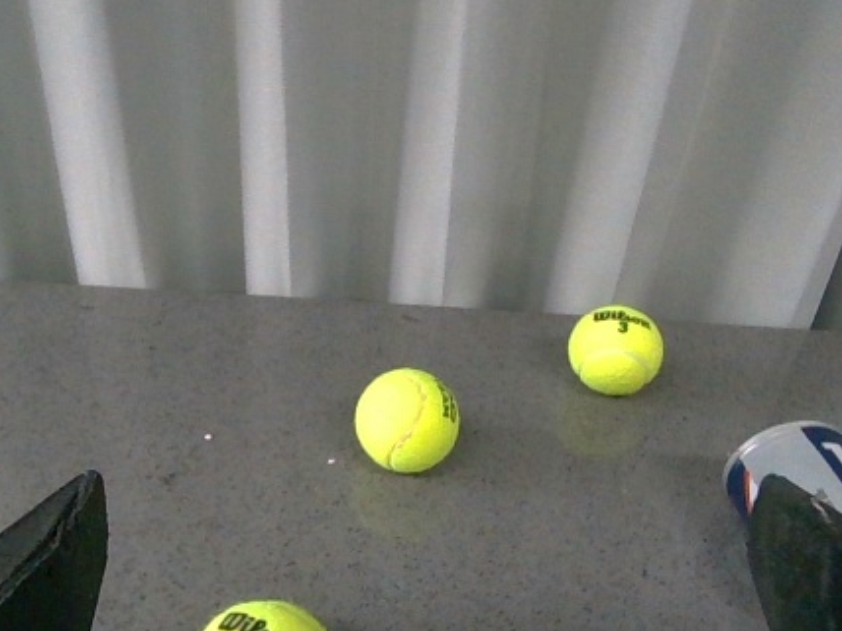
Q: I want to know how far the can is from the camera. Report lengths in cm. Just the number.
A: 40.5
Q: Compared with the jaws, is the can on the left or the right?
A: right
